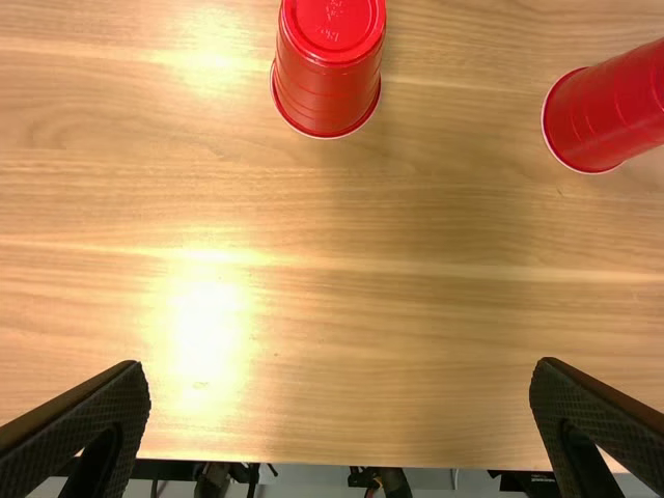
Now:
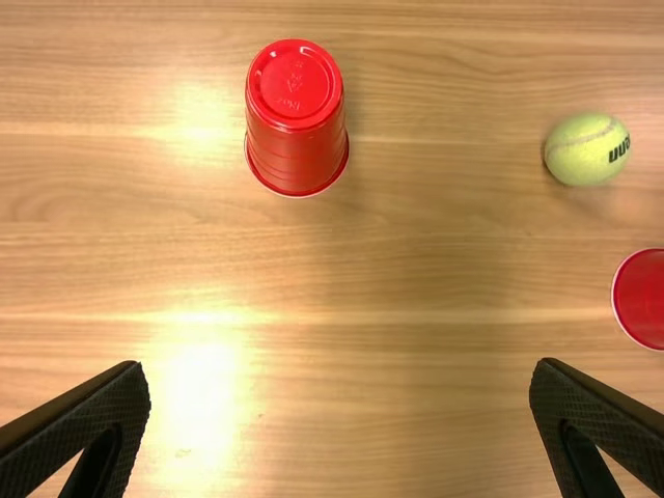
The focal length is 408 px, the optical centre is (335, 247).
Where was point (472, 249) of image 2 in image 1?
[499, 204]
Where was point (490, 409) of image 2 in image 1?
[500, 363]
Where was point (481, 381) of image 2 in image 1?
[495, 336]
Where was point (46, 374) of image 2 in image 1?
[67, 302]
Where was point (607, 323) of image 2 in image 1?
[626, 287]
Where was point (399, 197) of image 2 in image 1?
[429, 145]
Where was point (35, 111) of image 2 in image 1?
[48, 27]
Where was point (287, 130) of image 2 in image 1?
[322, 63]
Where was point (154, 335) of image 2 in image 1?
[172, 271]
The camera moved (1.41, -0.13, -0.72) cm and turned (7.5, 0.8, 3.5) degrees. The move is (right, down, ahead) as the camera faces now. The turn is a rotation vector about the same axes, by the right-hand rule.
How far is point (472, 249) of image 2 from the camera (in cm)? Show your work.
Match in image 1: (499, 204)
Lens distortion: small
Without the rotation = (499, 204) rotated by (-7.5, -0.8, -3.5) degrees = (490, 248)
Shift in x = 490 - 472 = 18 px
Pixels from centre = 490 - 335 = 155 px
Depth = (focal length · move right - pixels from centre · move ahead) / shift = (408 · 1.41 - 155 · (-0.72)) / 18 = (575.28 - (-111.6)) / 18 = 686.88 / 18 = 38.2 cm
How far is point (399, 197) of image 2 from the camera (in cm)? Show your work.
Match in image 1: (429, 145)
Lens distortion: small
Without the rotation = (429, 145) rotated by (-7.5, -0.8, -3.5) degrees = (416, 195)
Shift in x = 416 - 399 = 17 px
Pixels from centre = 416 - 335 = 81 px
Depth = (focal length · move right - pixels from centre · move ahead) / shift = (408 · 1.41 - 81 · (-0.72)) / 17 = (575.28 - (-58.32)) / 17 = 633.6 / 17 = 37.3 cm
